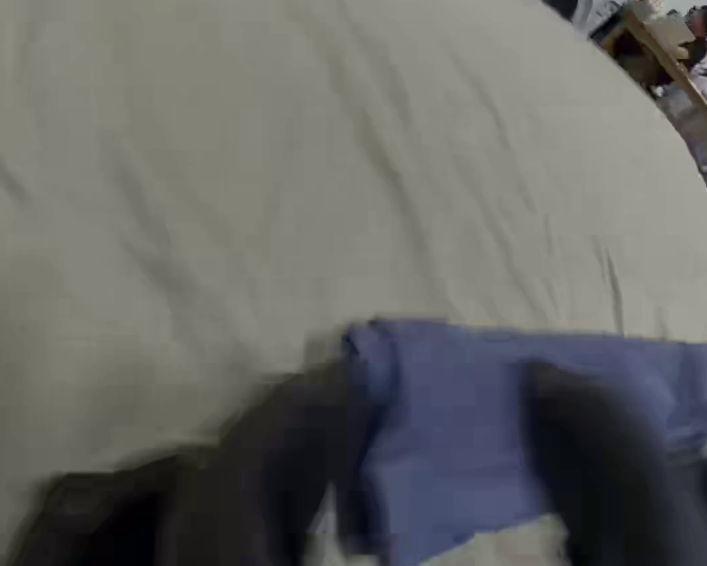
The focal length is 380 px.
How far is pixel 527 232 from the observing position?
264 mm

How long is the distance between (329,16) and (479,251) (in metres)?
0.214

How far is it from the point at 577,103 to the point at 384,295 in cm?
48.8

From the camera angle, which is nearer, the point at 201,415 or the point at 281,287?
the point at 201,415

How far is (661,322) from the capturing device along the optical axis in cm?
32.9

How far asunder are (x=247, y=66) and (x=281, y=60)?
2.6 centimetres

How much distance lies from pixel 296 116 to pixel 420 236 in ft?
0.326

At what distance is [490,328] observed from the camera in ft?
0.665

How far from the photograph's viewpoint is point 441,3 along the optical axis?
1.182 feet

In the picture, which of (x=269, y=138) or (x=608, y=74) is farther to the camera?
(x=608, y=74)

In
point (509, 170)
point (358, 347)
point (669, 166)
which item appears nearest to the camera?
point (358, 347)

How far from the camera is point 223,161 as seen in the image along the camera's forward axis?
0.172 metres

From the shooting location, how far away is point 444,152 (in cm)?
25.1

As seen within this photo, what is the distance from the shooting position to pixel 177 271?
14.8cm

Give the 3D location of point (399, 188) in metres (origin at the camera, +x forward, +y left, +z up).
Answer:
(0.219, -0.027, 0.056)

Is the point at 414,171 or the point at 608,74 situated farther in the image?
the point at 608,74

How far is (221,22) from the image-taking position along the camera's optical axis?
0.195 meters

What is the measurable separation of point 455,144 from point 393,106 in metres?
0.056

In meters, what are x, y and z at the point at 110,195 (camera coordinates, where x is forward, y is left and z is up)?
(0.142, 0.106, 0.030)

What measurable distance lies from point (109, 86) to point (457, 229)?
0.216 m

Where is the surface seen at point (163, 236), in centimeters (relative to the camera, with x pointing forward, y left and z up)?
(14.9, 8.0, 1.5)

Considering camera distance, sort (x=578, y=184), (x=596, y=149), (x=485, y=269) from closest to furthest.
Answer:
(x=485, y=269) < (x=578, y=184) < (x=596, y=149)

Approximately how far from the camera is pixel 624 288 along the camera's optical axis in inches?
12.21
